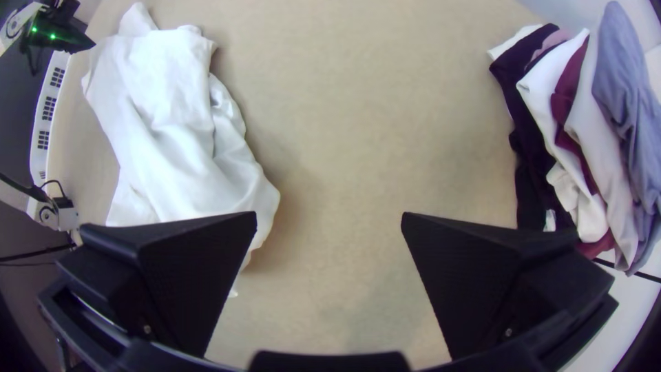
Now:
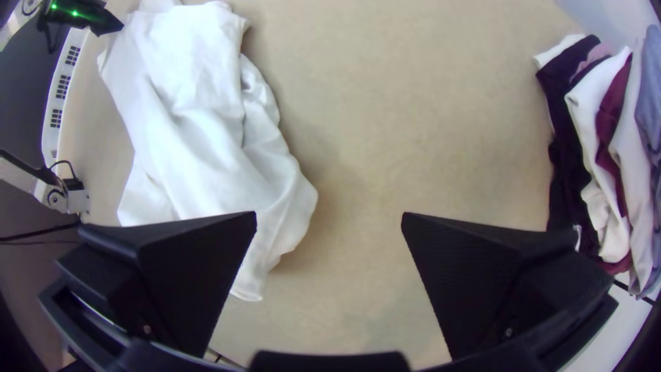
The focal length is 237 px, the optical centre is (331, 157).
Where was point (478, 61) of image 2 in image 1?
[429, 62]
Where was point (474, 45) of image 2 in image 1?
[425, 48]
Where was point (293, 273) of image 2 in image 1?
[268, 272]
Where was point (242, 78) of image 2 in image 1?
[211, 95]
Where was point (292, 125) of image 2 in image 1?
[257, 134]
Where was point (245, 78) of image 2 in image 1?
[214, 96]
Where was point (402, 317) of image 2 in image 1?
[376, 312]
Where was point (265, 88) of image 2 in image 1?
[231, 103]
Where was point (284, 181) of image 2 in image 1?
[248, 184]
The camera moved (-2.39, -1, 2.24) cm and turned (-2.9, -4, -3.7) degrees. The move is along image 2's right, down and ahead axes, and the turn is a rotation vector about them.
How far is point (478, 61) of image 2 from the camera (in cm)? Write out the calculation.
In image 1: (429, 62)
Lens distortion: too large to triangulate
Estimated depth ~ 21.7 cm
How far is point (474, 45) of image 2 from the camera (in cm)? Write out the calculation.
In image 1: (425, 48)
Lens distortion: too large to triangulate
Estimated depth ~ 21.8 cm
